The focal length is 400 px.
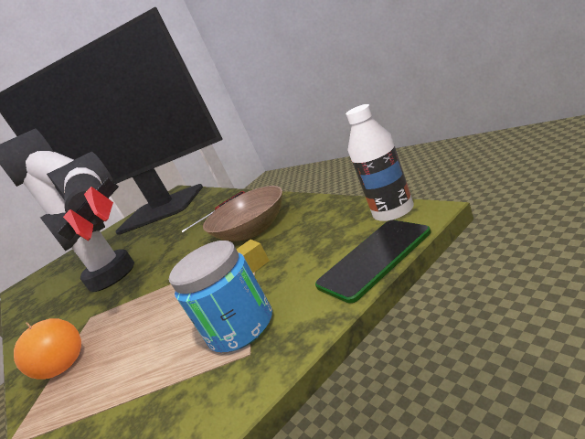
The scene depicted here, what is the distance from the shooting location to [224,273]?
401 millimetres

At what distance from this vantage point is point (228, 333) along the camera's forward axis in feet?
1.36

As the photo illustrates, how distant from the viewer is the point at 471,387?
48.72 inches

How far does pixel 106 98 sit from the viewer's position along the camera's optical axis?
967mm

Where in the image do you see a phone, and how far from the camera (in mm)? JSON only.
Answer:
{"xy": [371, 260], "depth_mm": 461}

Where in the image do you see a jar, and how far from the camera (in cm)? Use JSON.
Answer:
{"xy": [221, 296], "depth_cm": 39.9}

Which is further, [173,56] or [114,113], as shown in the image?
[114,113]

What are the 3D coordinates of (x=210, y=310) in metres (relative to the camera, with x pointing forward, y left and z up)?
(0.402, 0.081, -0.090)

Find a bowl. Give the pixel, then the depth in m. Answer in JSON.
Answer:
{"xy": [244, 212], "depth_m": 0.753}

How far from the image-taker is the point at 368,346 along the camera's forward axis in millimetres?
1555

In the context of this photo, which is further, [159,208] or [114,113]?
[159,208]

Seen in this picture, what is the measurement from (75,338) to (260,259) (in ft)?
0.88

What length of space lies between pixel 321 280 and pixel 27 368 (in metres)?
0.38

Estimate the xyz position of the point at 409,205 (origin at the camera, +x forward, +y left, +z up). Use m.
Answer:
(0.538, -0.155, 0.019)

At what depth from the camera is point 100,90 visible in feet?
3.15

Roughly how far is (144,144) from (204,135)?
158 millimetres

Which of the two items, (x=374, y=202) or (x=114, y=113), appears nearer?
(x=374, y=202)

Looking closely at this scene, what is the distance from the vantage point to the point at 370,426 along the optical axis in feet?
4.14

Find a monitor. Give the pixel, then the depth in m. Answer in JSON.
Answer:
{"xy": [120, 111], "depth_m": 0.978}

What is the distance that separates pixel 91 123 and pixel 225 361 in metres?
0.82

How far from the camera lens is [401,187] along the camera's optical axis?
0.53 m
